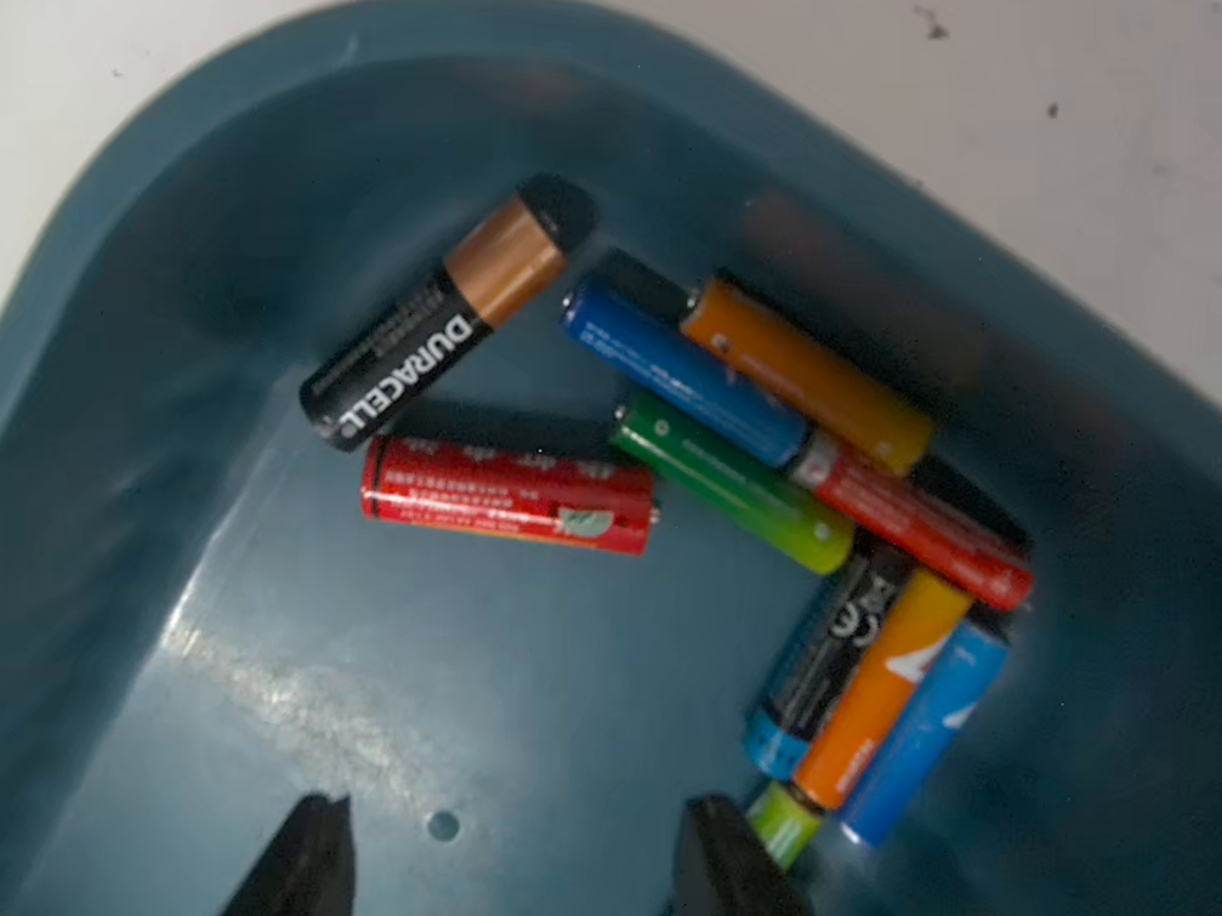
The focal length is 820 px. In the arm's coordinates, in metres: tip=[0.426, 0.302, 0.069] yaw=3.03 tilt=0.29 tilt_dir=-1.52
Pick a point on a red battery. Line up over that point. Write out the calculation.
Red battery: pixel (432, 484)
Going straight down, the gripper lands at: (511, 620)
Error right in the picture ≈ -0.013 m
Error up in the picture ≈ 0.027 m
Picture right, in the arm's axes = (cos(yaw), sin(yaw)) = (cos(3.03), sin(3.03)) = (-0.994, 0.111)
Picture up, in the arm's axes = (-sin(yaw), cos(yaw)) = (-0.111, -0.994)
Move = error right × picture right + error up × picture up = -0.013 × (-0.994, 0.111) + 0.027 × (-0.111, -0.994) = (0.010, -0.028) m
Goal = tip + move = (0.426, 0.302) + (0.010, -0.028) = (0.436, 0.274) m
Distance to move = √(0.010² + (-0.028)²) = 0.030 m
Lined up to begin with (within 0.02 m)? 0.030 ≥ 0.02, so no
